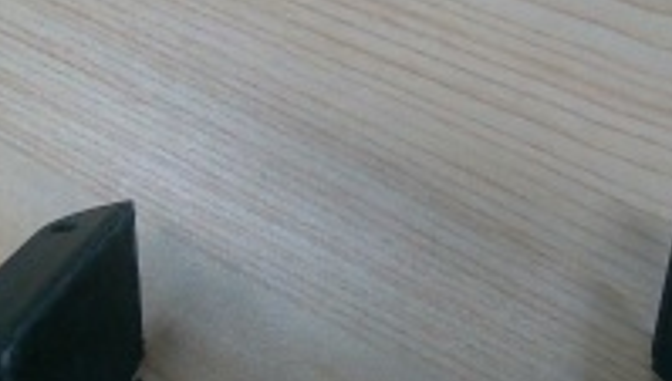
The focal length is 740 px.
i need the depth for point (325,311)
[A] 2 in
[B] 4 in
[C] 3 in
[B] 4 in

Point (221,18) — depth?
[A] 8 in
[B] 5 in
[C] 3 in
[B] 5 in

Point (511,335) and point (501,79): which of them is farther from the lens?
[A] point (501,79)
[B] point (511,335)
[A] point (501,79)

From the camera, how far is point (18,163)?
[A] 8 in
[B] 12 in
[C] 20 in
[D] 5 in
[D] 5 in

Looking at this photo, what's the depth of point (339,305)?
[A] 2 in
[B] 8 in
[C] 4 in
[C] 4 in

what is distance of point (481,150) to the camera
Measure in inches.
5 in

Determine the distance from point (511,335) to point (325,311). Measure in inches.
1 in

